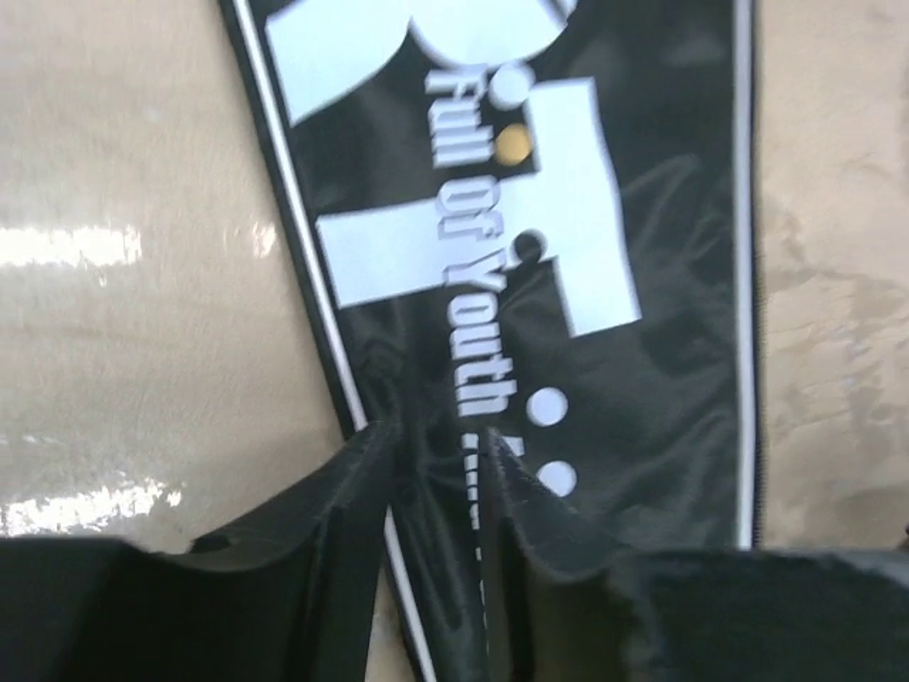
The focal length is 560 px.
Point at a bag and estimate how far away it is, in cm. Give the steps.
Location: (513, 178)
Edge pixels: (316, 341), (755, 333)
Size in the image = sqrt((755 - 316)^2 + (341 - 333)^2) = 439 px
Physical size ≈ 15.3 cm
Distance = focal length * physical size / size in the image = 560 * 15.3 / 439 = 19.5 cm
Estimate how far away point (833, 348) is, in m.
0.281
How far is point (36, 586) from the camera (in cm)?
3.1
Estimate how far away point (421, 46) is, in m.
0.175
